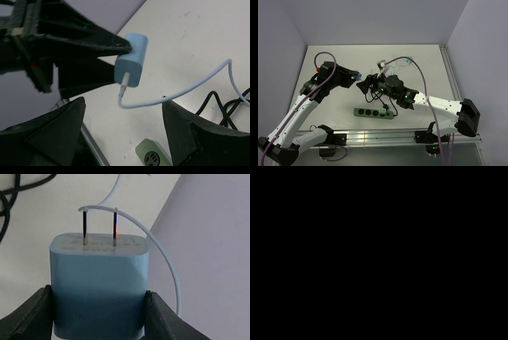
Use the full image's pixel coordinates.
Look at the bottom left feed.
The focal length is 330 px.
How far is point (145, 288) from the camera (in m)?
0.138
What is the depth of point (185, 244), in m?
0.886
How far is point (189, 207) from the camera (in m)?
0.916
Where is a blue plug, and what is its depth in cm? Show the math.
Location: (98, 293)
Edges: (51, 286), (146, 288)
Apparent size = sqrt((146 - 51)^2 + (288 - 286)^2) = 95 px
Real size: about 3.9 cm
Distance from the camera = focal length * real size / apparent size = 330 * 3.9 / 95 = 13.5 cm
